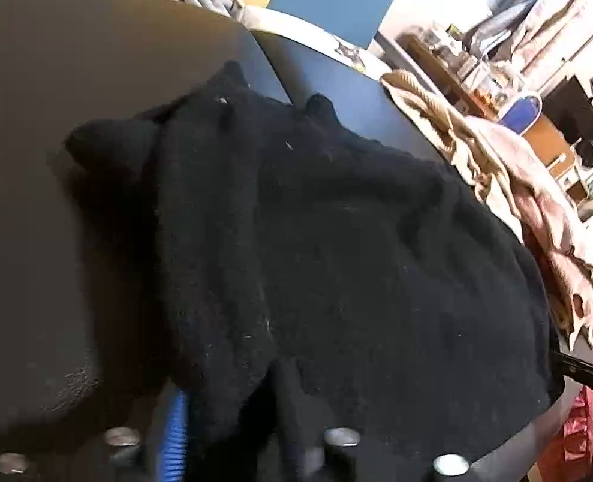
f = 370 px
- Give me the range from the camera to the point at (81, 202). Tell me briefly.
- The range from the camera to the point at (81, 202) is 6.0 in.
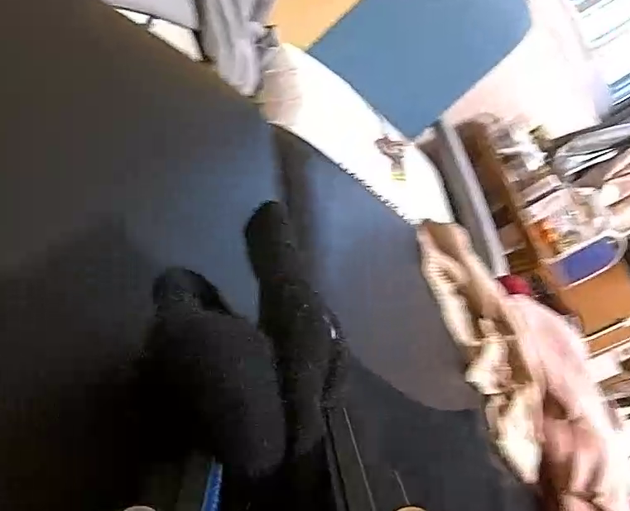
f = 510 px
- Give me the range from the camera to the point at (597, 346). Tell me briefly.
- The range from the camera to the point at (597, 346) is 83.0 in.
